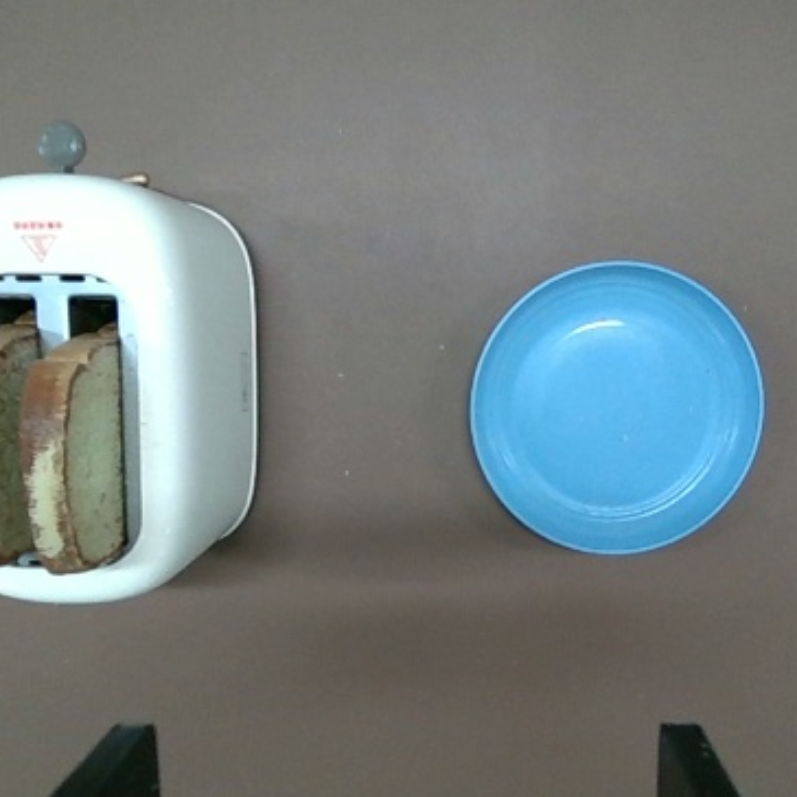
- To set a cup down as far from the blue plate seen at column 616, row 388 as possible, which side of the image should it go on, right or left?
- left
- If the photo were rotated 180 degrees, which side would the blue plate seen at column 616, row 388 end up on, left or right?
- left
